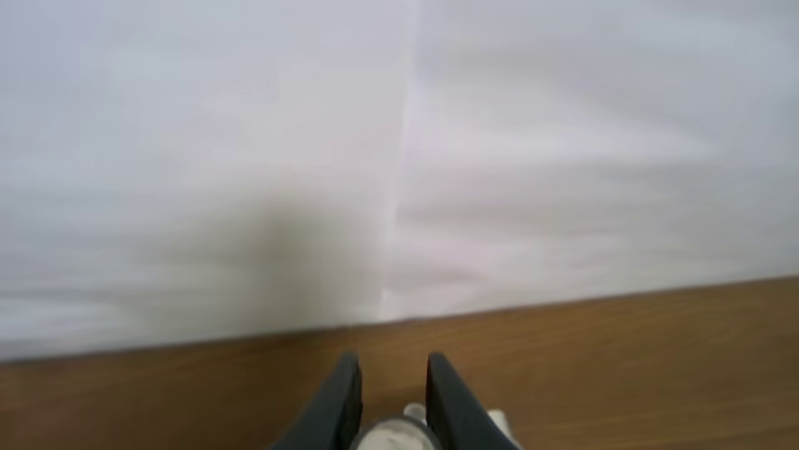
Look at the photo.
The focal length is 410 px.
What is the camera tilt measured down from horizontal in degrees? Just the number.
45

